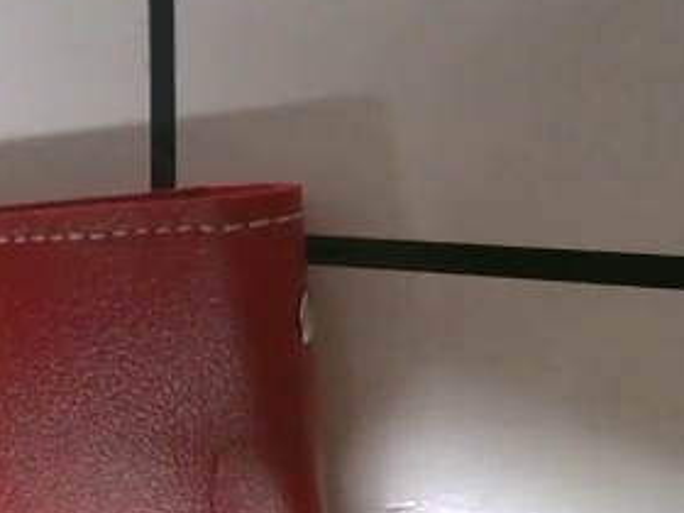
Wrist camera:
1. How far is the spot at (20, 489) to the spot at (147, 374)? (in cm)
Looks like 2.7 centimeters.
2. How far is the spot at (32, 108) to the spot at (633, 164)? (in cm)
Looks like 8.1 centimeters.
3. How far is the spot at (98, 28) to the spot at (23, 230)? (in cm)
Looks like 3.3 centimeters.
4. How far does the spot at (23, 230) lie from the point of view of this shot? (in cm)
It's about 11.8 centimeters away.
5. Can you tell how far the spot at (147, 374) is from the camera? (in cm)
Roughly 11.6 centimeters from the viewpoint.
6. Depth of the spot at (633, 164) from the viewer? (in cm)
Roughly 11.8 centimeters from the viewpoint.
7. What distance separates the spot at (98, 28) from the camera? (in cm)
About 13.3 centimeters from the camera.
